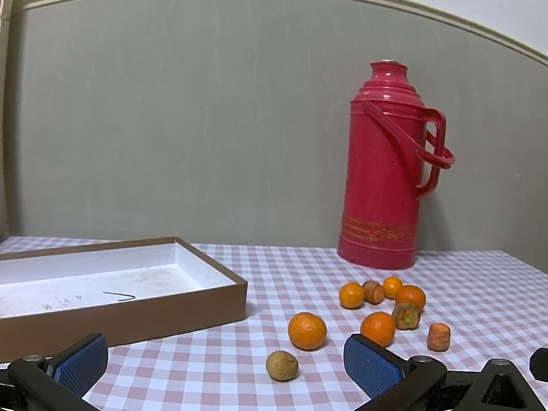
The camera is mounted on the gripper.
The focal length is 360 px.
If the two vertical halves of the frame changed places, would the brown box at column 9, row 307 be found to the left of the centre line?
No.
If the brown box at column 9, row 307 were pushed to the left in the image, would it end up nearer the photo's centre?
No.
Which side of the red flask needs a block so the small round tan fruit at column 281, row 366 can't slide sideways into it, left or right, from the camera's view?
Left.
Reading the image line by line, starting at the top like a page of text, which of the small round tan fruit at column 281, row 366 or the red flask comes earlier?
The red flask.
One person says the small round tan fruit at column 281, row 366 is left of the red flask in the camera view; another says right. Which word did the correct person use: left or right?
Left.
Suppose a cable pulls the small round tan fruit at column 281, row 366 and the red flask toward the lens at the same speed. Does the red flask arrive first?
No.
